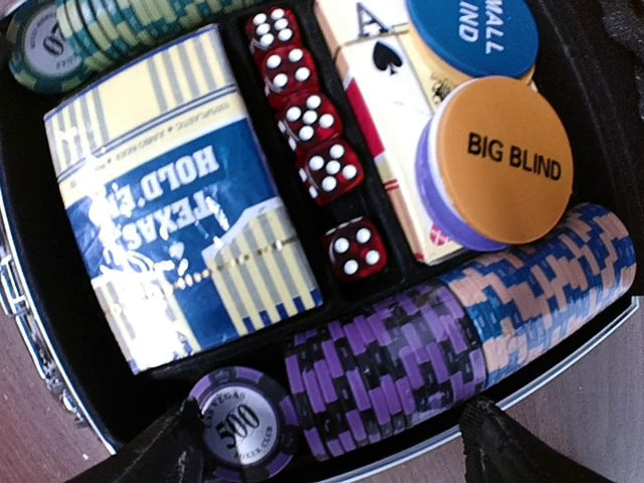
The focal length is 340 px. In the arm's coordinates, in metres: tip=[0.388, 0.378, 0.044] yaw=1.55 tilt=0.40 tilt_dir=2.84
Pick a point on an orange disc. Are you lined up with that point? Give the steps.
Orange disc: at (503, 161)
Spot straight below the gripper: (332, 422)
Offset right in the image ≈ 0.046 m
Offset up in the image ≈ 0.075 m
Image right, in the arm's axes = (cos(yaw), sin(yaw)) = (cos(1.55), sin(1.55)) = (0.021, 1.000)
Image up, in the arm's axes = (-sin(yaw), cos(yaw)) = (-1.000, 0.021)
Move = offset right · image right + offset up · image up = 0.046 · (0.021, 1.000) + 0.075 · (-1.000, 0.021) = (-0.074, 0.048) m
Target = tip + move = (0.388, 0.378) + (-0.074, 0.048) = (0.314, 0.426) m
Distance to move = √((-0.074)² + 0.048²) = 0.088 m
Lined up (within 0.02 m)? 0.088 ≥ 0.02, so no
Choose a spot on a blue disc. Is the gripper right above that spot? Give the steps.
Blue disc: at (473, 30)
Spot straight below the gripper: (332, 422)
Offset right in the image ≈ 0.045 m
Offset up in the image ≈ 0.117 m
Image right, in the arm's axes = (cos(yaw), sin(yaw)) = (cos(1.55), sin(1.55)) = (0.021, 1.000)
Image up, in the arm's axes = (-sin(yaw), cos(yaw)) = (-1.000, 0.021)
Move = offset right · image right + offset up · image up = 0.045 · (0.021, 1.000) + 0.117 · (-1.000, 0.021) = (-0.116, 0.047) m
Target = tip + move = (0.388, 0.378) + (-0.116, 0.047) = (0.272, 0.425) m
Distance to move = √((-0.116)² + 0.047²) = 0.125 m
Lined up (within 0.02 m)? 0.125 ≥ 0.02, so no
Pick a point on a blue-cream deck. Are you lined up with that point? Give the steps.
Blue-cream deck: at (171, 242)
Spot straight below the gripper: (332, 422)
Offset right in the image ≈ -0.043 m
Offset up in the image ≈ 0.054 m
Image right, in the arm's axes = (cos(yaw), sin(yaw)) = (cos(1.55), sin(1.55)) = (0.021, 1.000)
Image up, in the arm's axes = (-sin(yaw), cos(yaw)) = (-1.000, 0.021)
Move = offset right · image right + offset up · image up = -0.043 · (0.021, 1.000) + 0.054 · (-1.000, 0.021) = (-0.055, -0.042) m
Target = tip + move = (0.388, 0.378) + (-0.055, -0.042) = (0.333, 0.336) m
Distance to move = √((-0.055)² + (-0.042)²) = 0.069 m
Lined up (within 0.02 m)? 0.069 ≥ 0.02, so no
